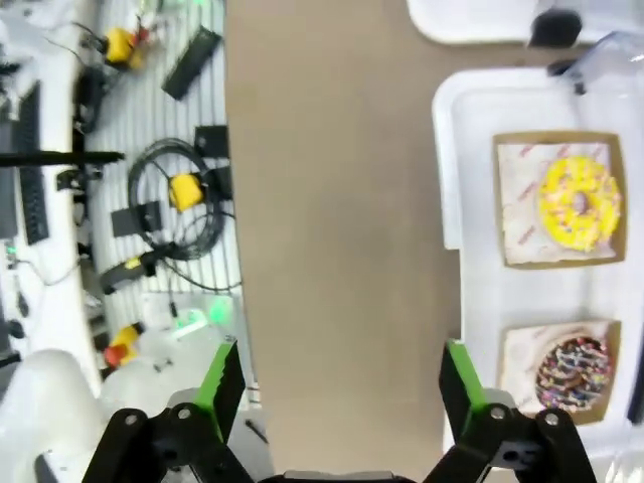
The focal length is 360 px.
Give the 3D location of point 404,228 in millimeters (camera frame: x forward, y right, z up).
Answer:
(387, 87, 23)

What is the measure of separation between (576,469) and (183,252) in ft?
2.209

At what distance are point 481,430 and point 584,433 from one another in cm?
41.2

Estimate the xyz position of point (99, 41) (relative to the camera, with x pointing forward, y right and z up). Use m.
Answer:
(0.569, -0.467, 0.434)

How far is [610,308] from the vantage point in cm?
31.3

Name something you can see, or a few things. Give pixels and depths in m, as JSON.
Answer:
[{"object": "yellow donut", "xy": [581, 201], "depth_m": 0.293}, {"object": "sprinkled donut", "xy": [573, 373], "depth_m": 0.306}]

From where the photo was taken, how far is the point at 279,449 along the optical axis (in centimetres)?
49.5

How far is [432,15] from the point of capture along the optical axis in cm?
32.4

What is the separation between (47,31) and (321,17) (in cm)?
86.6

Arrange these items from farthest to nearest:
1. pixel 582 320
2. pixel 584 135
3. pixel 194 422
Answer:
pixel 582 320 → pixel 584 135 → pixel 194 422

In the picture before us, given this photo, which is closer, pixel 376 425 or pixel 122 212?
pixel 376 425

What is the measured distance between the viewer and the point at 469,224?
35.4cm

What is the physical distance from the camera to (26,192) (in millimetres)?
727

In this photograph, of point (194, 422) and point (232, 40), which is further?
point (232, 40)

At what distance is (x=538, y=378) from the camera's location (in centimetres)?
32.4

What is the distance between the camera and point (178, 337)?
0.582 meters

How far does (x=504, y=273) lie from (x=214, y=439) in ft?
1.123

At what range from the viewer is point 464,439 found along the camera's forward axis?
86 millimetres
